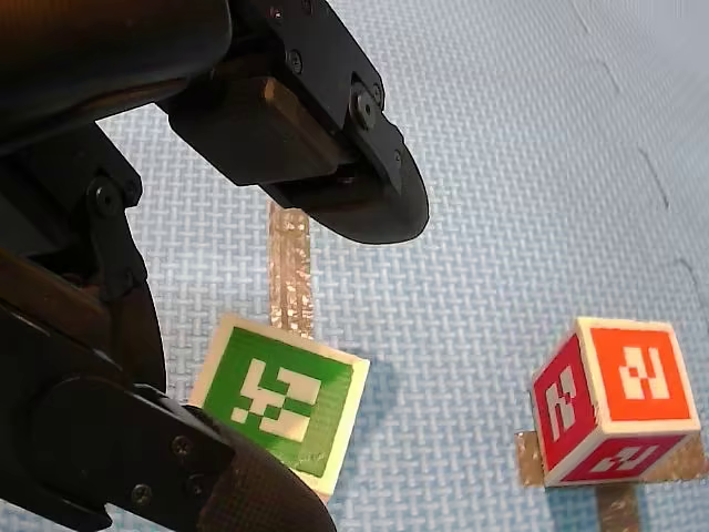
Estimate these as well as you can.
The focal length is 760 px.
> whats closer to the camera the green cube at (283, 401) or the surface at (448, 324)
The green cube at (283, 401) is closest.
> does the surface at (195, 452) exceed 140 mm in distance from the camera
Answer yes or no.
No
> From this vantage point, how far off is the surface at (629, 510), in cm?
About 18.9 cm.
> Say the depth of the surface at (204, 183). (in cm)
About 23.2 cm.
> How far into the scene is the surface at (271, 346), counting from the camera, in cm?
16.0 cm from the camera.
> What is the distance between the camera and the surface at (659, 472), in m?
It's roughly 0.197 m from the lens.
